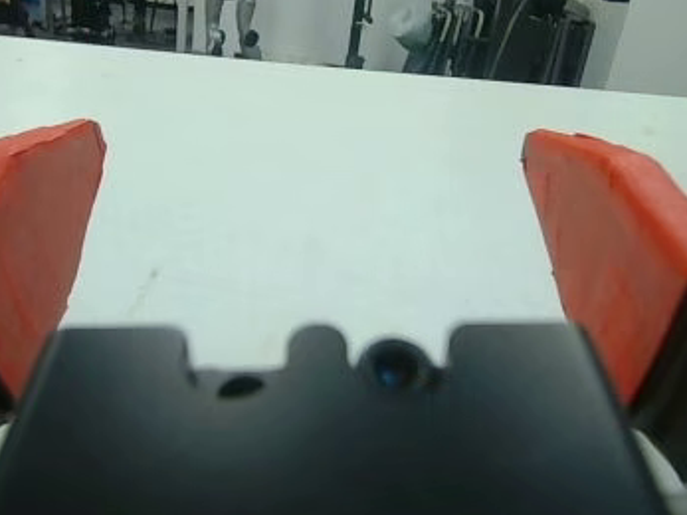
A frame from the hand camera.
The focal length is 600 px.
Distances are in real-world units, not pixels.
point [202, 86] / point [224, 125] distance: 5 in
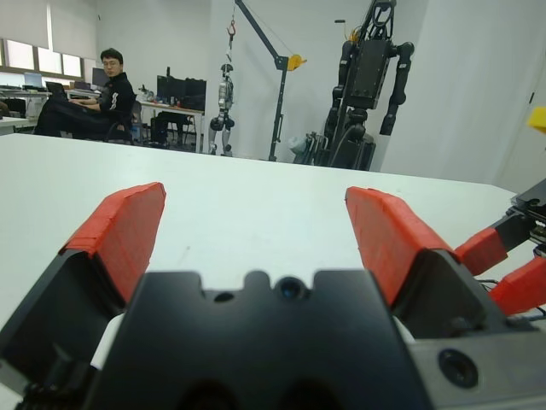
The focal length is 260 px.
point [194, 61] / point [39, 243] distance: 132 in
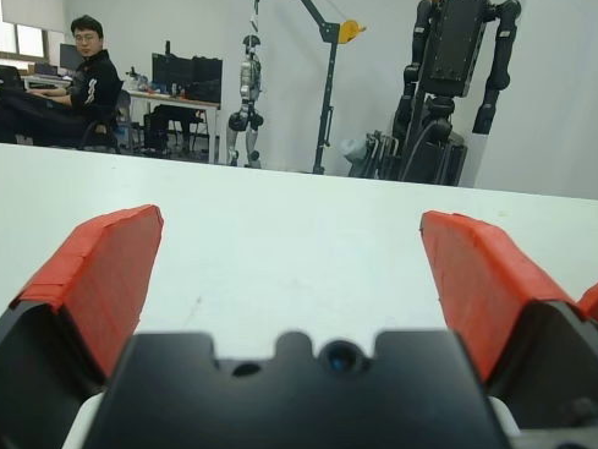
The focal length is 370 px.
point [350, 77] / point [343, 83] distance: 2 in
